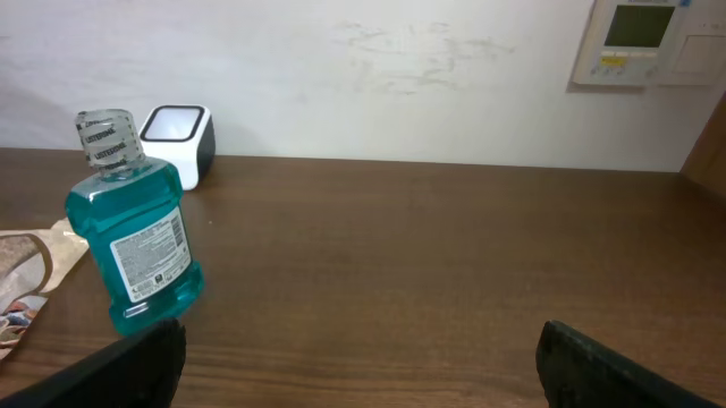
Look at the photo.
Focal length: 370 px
### Looking down the gripper's axis, how far ahead of the tips is the mouthwash bottle?
15.1 centimeters.

### Looking at the image, how far left or right of the fingertips is the mouthwash bottle?
16.1 centimeters to the left.

